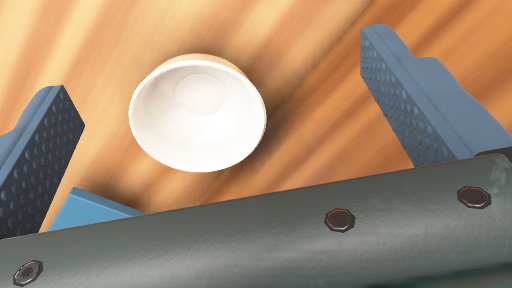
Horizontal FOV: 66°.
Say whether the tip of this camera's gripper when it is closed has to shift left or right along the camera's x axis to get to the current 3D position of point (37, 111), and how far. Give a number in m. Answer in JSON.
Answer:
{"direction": "left", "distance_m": 0.058}

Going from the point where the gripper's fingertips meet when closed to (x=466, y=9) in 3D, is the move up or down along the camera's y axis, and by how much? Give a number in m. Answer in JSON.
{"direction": "up", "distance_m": 0.051}

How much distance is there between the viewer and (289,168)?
0.307 meters

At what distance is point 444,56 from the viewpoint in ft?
0.721

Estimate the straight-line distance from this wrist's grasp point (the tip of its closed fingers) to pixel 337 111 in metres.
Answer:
0.155

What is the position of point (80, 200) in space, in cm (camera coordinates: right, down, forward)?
(-16.4, 5.3, 36.6)

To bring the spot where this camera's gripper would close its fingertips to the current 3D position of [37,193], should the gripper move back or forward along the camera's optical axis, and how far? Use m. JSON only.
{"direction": "back", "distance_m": 0.032}

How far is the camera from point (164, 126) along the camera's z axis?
352mm

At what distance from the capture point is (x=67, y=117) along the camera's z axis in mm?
143

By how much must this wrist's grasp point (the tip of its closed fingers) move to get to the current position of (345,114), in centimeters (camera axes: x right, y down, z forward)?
(7.9, 0.4, 12.6)

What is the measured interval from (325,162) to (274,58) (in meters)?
0.116

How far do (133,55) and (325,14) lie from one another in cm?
16.3

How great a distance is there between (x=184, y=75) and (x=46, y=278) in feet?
0.935

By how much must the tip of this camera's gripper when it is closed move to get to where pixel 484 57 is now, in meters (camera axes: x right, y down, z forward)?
(0.130, -0.019, 0.047)

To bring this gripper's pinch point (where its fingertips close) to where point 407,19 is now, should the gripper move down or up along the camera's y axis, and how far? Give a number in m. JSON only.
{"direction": "up", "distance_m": 0.059}

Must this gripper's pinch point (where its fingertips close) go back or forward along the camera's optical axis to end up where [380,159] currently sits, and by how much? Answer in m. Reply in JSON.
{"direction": "forward", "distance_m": 0.077}

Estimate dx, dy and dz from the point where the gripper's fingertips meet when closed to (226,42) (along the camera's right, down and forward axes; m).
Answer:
(-0.009, -0.060, 0.177)

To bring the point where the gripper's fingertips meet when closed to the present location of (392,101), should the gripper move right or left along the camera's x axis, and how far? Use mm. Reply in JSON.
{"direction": "right", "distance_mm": 58}

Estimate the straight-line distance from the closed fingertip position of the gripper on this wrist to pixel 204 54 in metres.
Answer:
0.164

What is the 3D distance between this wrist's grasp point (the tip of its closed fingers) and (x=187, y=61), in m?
0.142
